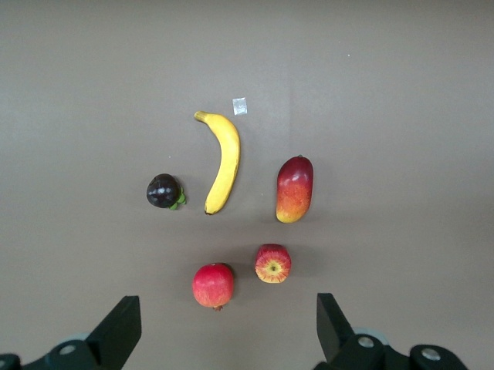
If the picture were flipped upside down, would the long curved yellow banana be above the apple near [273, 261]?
no

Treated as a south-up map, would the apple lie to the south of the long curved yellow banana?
no

